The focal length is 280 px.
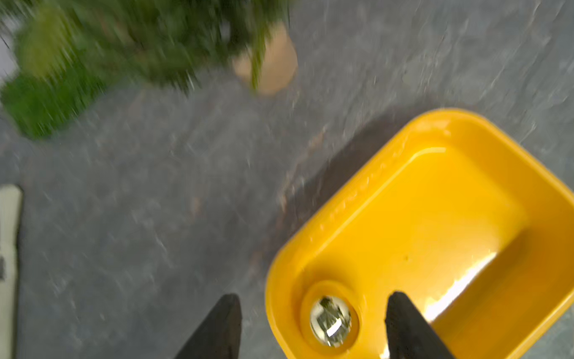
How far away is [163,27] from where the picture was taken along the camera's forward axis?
0.15m

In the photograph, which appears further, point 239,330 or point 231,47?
point 231,47

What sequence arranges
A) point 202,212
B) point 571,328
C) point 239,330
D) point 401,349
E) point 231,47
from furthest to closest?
point 202,212 → point 571,328 → point 231,47 → point 239,330 → point 401,349

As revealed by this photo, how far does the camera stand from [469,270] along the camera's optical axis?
268 millimetres

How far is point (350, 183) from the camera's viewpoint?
10.20 inches

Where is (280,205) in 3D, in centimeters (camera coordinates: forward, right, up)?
(33.2, -0.6, -2.6)

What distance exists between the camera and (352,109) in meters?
0.32

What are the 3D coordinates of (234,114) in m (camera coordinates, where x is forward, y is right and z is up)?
(0.365, -0.067, 0.080)

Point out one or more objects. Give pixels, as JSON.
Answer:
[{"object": "shiny mirror-like ornament", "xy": [331, 320]}]

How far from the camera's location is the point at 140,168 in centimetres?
39.3

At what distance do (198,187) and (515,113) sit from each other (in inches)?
14.36

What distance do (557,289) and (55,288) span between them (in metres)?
0.54

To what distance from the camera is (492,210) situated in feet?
0.88

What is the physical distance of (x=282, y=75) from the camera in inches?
13.14

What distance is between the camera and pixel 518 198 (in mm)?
251

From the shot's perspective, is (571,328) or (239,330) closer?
(239,330)

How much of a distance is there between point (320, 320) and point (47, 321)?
1.189ft

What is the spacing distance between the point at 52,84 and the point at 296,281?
1.314ft
